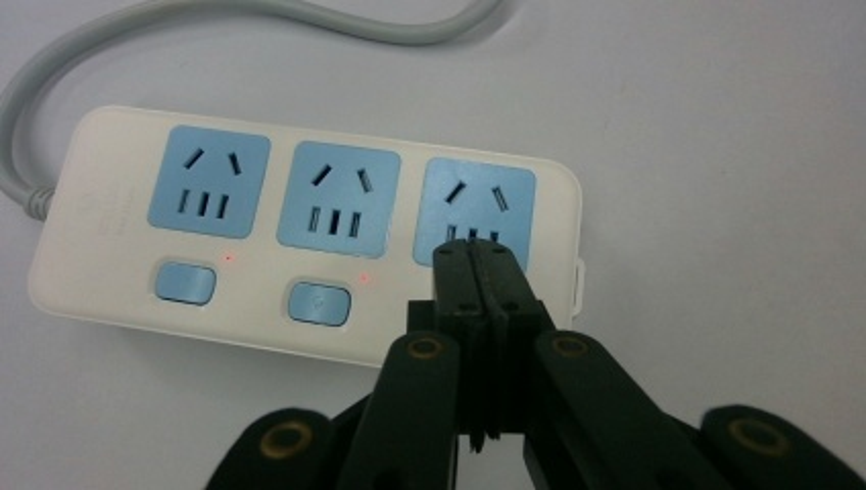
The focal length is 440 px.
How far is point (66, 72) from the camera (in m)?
0.18
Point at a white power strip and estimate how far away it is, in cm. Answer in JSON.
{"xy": [307, 235], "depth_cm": 13.5}
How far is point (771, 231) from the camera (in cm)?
16.1
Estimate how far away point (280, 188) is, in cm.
13.8
